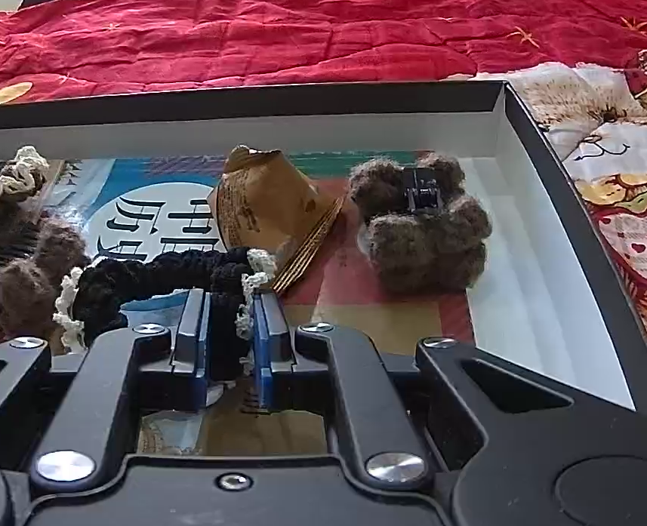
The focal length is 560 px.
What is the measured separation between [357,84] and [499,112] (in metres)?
0.070

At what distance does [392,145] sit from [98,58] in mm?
269

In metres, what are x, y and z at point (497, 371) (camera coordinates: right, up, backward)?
(0.028, -0.018, -0.086)

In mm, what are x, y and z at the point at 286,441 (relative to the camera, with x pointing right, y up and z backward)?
(-9, -52, -158)

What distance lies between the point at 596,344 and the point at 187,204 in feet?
0.570

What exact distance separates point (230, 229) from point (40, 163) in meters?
0.088

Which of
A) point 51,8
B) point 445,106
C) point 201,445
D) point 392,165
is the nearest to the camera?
point 201,445

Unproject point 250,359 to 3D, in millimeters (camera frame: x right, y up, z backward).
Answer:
(-17, -24, -135)

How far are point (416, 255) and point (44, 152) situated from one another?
0.668ft

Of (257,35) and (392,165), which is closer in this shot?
(392,165)

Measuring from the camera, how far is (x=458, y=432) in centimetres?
7.6

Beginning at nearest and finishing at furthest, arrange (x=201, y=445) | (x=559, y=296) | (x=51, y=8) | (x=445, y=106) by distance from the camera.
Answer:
(x=201, y=445) → (x=559, y=296) → (x=445, y=106) → (x=51, y=8)

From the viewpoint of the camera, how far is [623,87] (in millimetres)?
314

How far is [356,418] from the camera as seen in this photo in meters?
0.072

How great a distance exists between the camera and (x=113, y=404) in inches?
2.74

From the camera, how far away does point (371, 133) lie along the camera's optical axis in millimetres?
260

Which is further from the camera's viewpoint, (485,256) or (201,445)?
(485,256)

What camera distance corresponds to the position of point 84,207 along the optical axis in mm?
242

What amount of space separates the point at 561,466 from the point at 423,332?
12.7 centimetres

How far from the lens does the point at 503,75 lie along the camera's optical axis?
0.334 meters

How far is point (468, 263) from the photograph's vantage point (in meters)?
0.188

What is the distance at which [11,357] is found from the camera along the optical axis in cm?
7.8

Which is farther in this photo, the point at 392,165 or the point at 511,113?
the point at 511,113
